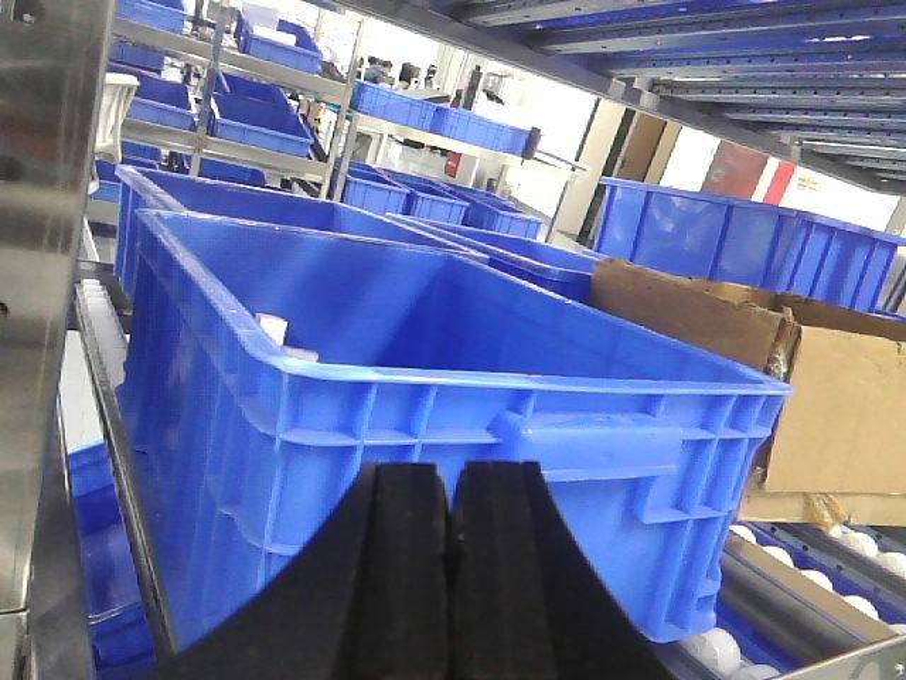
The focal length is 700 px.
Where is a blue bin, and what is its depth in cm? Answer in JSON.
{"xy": [228, 496], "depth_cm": 30.4}
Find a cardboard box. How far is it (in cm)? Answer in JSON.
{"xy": [831, 463], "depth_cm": 67.6}
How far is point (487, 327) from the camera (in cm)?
66.9
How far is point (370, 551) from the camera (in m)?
0.092
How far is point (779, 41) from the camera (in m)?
0.831
